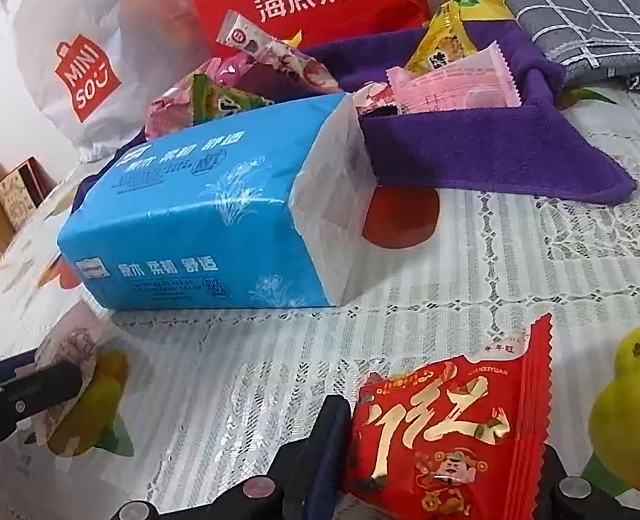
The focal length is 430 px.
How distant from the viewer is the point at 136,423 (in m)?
0.16

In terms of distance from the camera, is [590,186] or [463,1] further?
[463,1]

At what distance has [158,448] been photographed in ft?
0.49

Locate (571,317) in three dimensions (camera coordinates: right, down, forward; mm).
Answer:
(88, 19, 129)

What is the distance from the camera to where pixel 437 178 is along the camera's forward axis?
20.6cm

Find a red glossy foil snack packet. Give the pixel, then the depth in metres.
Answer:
(450,437), 0.079 metres

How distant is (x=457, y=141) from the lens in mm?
192

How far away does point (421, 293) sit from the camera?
0.533ft

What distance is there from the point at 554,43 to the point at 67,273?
40.1cm

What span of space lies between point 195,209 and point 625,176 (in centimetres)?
19.0

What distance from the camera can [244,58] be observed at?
31.5 cm

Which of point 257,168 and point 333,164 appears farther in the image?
point 333,164

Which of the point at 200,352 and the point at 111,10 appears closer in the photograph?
the point at 200,352

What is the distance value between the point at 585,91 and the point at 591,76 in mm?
13

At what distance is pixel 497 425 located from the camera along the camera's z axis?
0.248ft

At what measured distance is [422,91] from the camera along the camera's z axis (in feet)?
0.69

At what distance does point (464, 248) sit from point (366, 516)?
11.7 centimetres

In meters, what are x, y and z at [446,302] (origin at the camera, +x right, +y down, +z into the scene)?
(0.048, 0.016, 0.155)
